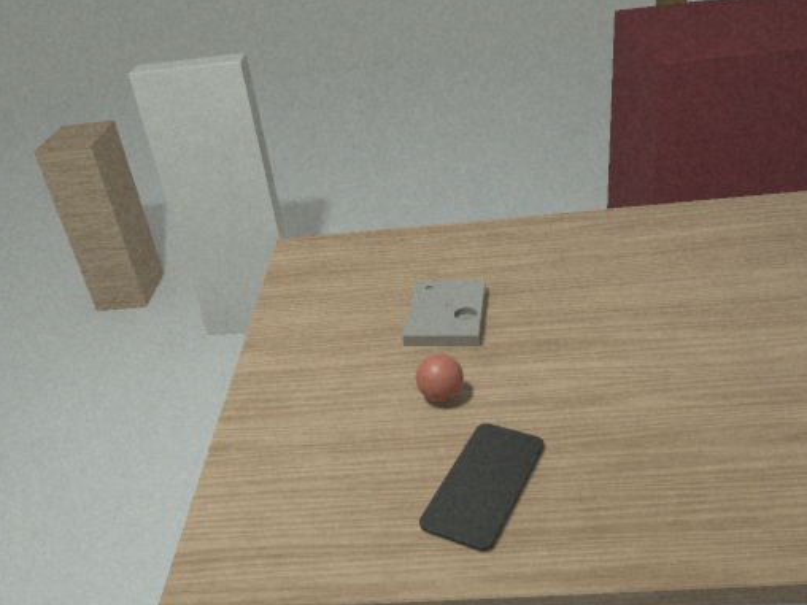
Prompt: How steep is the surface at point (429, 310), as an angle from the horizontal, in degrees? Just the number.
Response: 0

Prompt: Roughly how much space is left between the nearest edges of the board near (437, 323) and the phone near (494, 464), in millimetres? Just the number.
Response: 148

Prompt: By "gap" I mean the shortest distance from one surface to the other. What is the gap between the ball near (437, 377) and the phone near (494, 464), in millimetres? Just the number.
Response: 48

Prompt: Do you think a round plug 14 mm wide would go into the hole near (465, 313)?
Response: yes

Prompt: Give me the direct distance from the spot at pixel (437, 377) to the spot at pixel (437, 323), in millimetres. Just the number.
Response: 147

